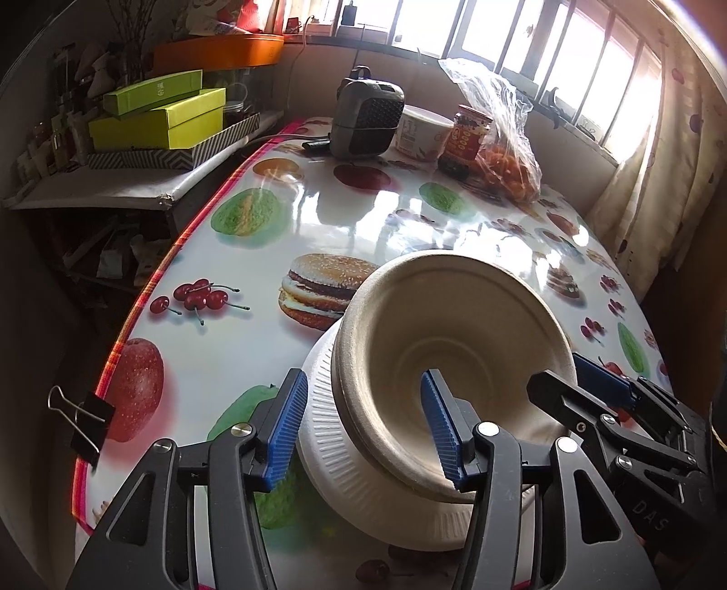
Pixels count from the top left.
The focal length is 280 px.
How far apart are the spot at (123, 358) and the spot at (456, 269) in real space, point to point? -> Around 23.8cm, point to point.
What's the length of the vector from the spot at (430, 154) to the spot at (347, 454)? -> ~50.3cm
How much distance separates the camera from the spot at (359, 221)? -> Maybe 29.2cm.
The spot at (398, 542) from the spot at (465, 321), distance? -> roughly 13.2cm
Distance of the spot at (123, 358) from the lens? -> Around 14.8cm.
